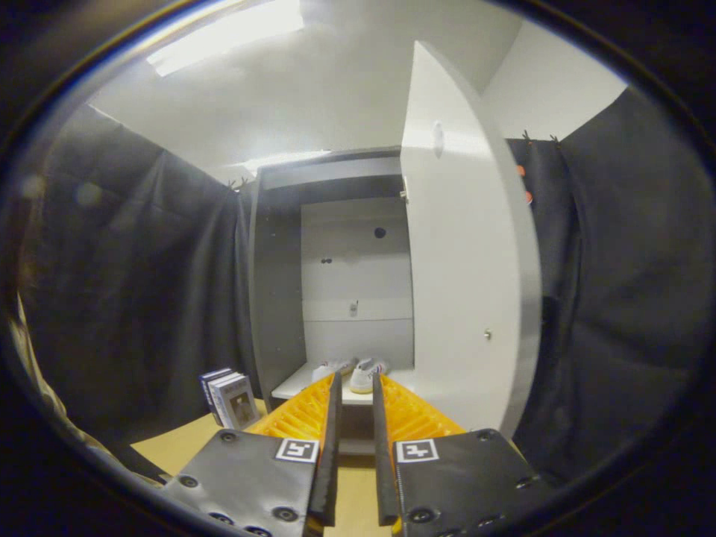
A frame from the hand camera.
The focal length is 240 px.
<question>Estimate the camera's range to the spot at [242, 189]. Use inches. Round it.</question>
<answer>The camera is separated from the spot at [242, 189] by 39 inches.</answer>
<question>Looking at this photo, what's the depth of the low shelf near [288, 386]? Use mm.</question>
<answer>Measured from the camera, the low shelf near [288, 386] is 573 millimeters away.</answer>
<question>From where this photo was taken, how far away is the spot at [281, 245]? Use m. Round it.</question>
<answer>The camera is separated from the spot at [281, 245] by 0.70 meters.</answer>
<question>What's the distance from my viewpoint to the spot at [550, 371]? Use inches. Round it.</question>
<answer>From the lens, the spot at [550, 371] is about 25 inches away.</answer>
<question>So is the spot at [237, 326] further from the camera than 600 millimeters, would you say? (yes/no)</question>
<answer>yes</answer>
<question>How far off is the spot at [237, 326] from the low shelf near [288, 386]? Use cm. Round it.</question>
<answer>A string stretched from the low shelf near [288, 386] to the spot at [237, 326] would measure 43 centimeters.</answer>
